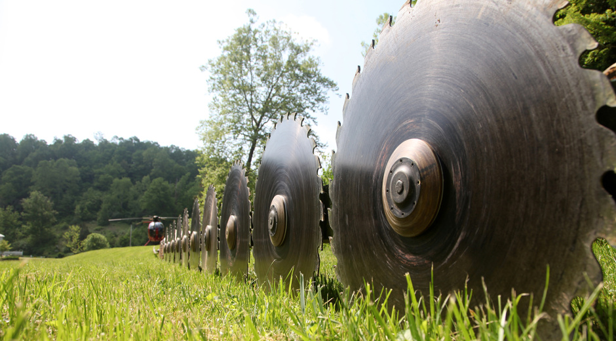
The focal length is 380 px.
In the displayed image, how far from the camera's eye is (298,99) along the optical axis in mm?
27828

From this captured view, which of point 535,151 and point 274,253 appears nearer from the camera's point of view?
point 535,151

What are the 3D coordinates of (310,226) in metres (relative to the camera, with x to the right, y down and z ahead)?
(0.02, 0.38, 2.59)

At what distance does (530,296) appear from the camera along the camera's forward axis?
3.62 ft

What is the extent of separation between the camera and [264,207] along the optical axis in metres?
3.61

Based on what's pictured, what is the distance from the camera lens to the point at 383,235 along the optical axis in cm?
182

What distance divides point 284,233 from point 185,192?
68.1 meters

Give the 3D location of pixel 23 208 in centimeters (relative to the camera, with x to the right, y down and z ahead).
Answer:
(-5486, 726, 7312)

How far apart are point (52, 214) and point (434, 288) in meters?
81.0

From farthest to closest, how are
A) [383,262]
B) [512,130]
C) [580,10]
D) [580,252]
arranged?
[580,10] → [383,262] → [512,130] → [580,252]

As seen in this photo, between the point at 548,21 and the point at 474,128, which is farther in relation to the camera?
the point at 474,128

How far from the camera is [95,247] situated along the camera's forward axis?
2159 inches

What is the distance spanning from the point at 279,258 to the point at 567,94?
246 cm

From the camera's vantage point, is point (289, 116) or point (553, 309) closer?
point (553, 309)

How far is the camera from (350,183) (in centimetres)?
215

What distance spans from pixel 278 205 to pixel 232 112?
80.4ft

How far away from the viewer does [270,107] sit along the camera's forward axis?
87.7 ft

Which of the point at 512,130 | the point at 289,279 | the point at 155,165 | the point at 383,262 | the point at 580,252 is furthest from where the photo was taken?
the point at 155,165

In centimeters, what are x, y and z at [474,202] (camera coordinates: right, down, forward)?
(57, 11, 131)

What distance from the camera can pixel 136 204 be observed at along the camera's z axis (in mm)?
72375

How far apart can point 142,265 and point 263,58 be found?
73.7 feet

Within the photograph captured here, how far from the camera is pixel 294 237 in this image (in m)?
2.84

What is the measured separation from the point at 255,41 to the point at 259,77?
2773 mm
